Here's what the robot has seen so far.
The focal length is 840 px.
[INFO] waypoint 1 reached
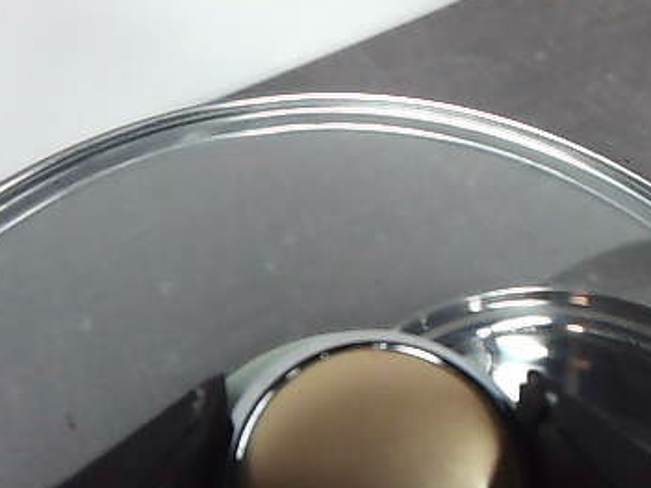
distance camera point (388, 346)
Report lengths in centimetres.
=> 11.8
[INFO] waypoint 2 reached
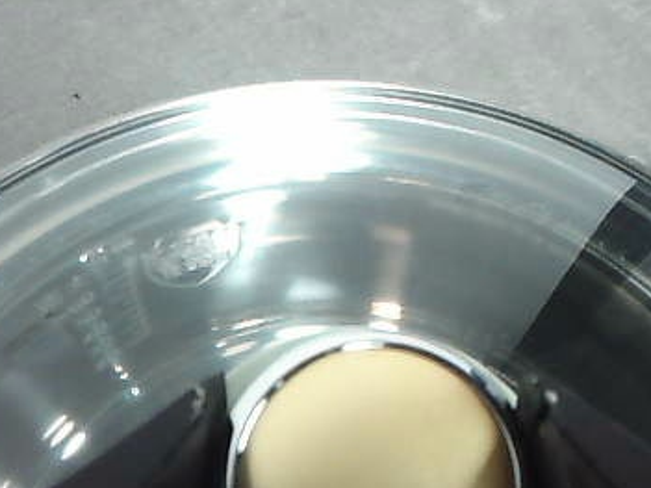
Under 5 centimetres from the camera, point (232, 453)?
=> no
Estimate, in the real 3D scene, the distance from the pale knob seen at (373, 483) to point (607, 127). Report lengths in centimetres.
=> 33.7
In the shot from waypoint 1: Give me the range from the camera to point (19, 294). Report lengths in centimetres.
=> 18.5
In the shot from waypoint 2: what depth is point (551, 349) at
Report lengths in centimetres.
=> 20.2
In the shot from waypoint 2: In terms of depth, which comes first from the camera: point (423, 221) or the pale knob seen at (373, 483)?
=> pale knob seen at (373, 483)
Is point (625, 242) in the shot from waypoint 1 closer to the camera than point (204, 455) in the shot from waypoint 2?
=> no
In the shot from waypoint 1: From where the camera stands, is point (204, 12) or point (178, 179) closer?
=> point (178, 179)
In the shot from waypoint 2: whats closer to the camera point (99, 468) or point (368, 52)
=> point (99, 468)
